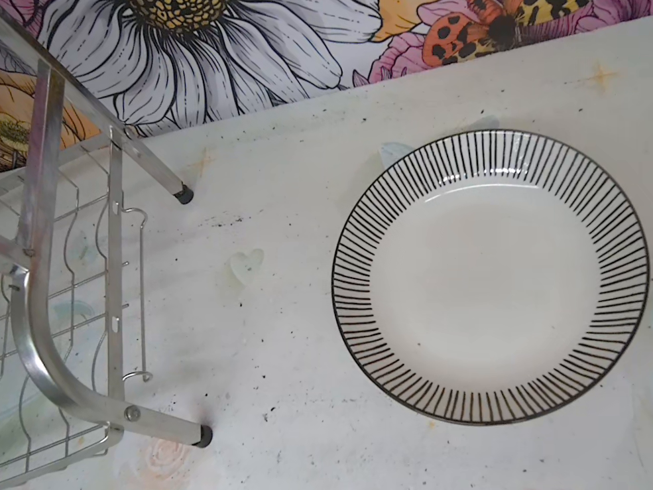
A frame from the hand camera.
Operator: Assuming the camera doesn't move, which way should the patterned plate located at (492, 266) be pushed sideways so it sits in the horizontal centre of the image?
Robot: left
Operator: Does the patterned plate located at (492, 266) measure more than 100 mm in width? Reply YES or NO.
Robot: YES
